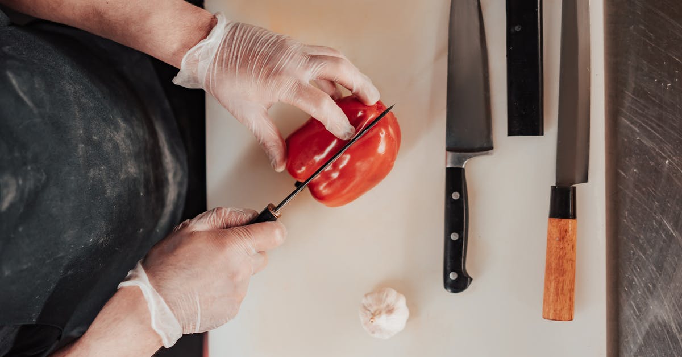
<question>need distance the clear latex glove @ (271,81) to the red vegetable @ (352,161)
[A] 21.7 centimeters
[B] 10.0 centimeters
[C] 14.7 centimeters</question>
<answer>B</answer>
<question>What distance separates the point at (465,290) from the camera?
[A] 61.7 centimeters
[B] 37.9 centimeters
[C] 23.2 centimeters
[D] 100.6 centimeters</question>
<answer>A</answer>
<question>Between the small paring knife @ (275,209) and the point at (355,267), what's the distance?
[A] 12.4 centimeters
[B] 24.2 centimeters
[C] 47.2 centimeters</question>
<answer>A</answer>
<question>how about the small paring knife @ (275,209), is it farther than 27 centimeters from the camera
[A] No
[B] Yes</question>
<answer>B</answer>
<question>Which is nearer to us in this shot, the point at (324,240) or the clear latex glove @ (271,81)?
[A] the point at (324,240)
[B] the clear latex glove @ (271,81)</question>
<answer>B</answer>
<question>Tell me how far into the scene the red vegetable @ (352,161) sits, measured from the camera.
[A] 12.9 centimeters
[B] 57.0 centimeters
[C] 119.9 centimeters
[D] 27.1 centimeters</question>
<answer>B</answer>
<question>dist the point at (324,240) to the point at (367,213)?
[A] 5.1 centimeters
[B] 3.0 centimeters</question>
<answer>A</answer>
<question>Work out how far the point at (355,267) is from the camera's viewpoint.
[A] 127.4 centimeters
[B] 31.9 centimeters
[C] 63.7 centimeters</question>
<answer>C</answer>
